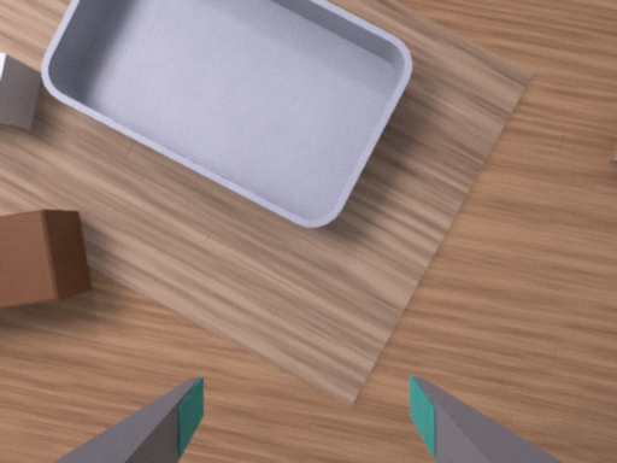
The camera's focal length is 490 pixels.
vertical TCP jog to the tray @ (238,91) in wrist frame: 14 cm up
vertical TCP jog to the spot at pixel (121,34) in wrist frame: 17 cm up
vertical TCP jog to the spot at pixel (553,21) in wrist frame: 18 cm up
vertical TCP jog to the spot at pixel (372,211) in wrist frame: 7 cm up
lateral move to align with the tray @ (238,91): 4 cm left
TCP to the tray @ (238,91) along tool axis: 13 cm
the spot at pixel (553,21) offset from gripper (L/R): 15 cm right
